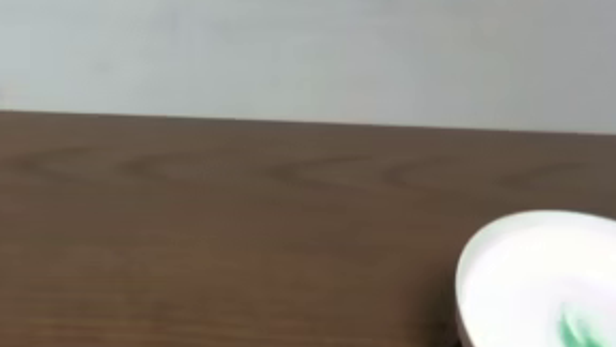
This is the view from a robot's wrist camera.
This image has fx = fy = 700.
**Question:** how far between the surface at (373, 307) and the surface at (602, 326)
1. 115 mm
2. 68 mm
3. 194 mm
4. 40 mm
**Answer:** 1.

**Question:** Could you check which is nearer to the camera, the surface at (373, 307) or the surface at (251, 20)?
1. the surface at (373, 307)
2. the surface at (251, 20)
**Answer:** 1.

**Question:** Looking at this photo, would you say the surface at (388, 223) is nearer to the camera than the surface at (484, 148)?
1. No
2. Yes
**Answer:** 2.

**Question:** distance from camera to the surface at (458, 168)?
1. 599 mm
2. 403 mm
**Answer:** 1.

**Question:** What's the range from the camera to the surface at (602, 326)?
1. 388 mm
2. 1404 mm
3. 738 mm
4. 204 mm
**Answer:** 1.

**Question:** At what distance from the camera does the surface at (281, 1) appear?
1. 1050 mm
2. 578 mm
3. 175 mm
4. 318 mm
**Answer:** 2.

